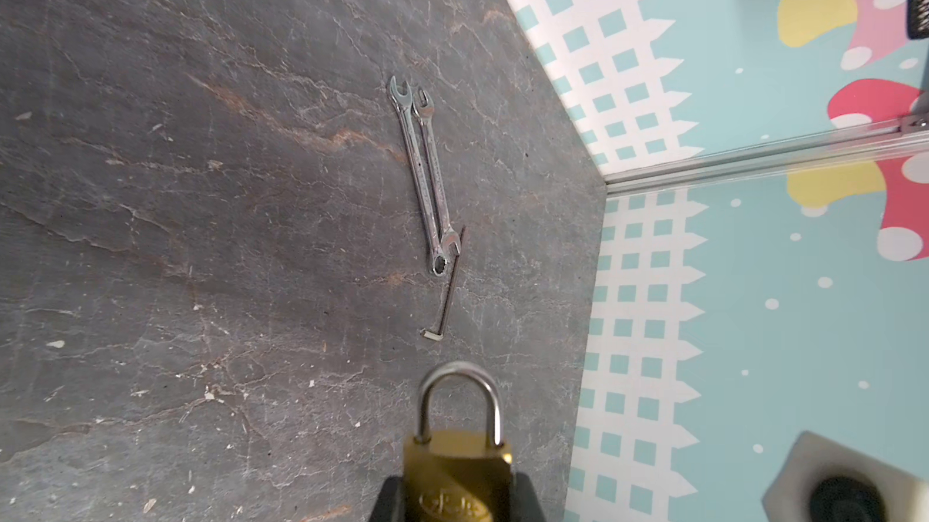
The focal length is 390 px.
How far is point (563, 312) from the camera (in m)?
0.590
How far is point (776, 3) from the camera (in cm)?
46.1
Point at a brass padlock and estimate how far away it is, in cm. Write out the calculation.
Location: (456, 463)
Edges: (404, 460), (511, 463)
Size in the image = sqrt((511 - 404)**2 + (463 - 460)**2) = 107 px
Physical size ~ 2.4 cm
Distance from the camera = focal length * physical size / size in the image = 390 * 2.4 / 107 = 8.7 cm
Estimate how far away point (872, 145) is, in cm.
55.3
